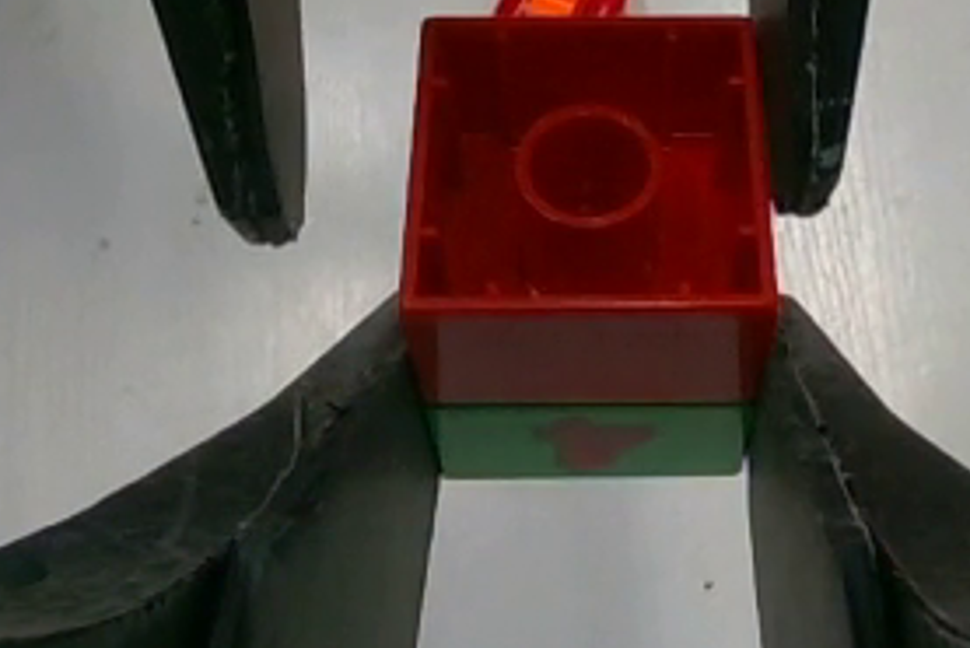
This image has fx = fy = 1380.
1. Reading the picture as a north-up map, is the green brick at (x=481, y=439) further south than the red lego at (x=590, y=197)?
(A) yes (B) no
(A)
2. Does a band rising from the image's bottom edge touch the red lego at (x=590, y=197) before it touches the green brick at (x=481, y=439)?
(A) yes (B) no
(B)
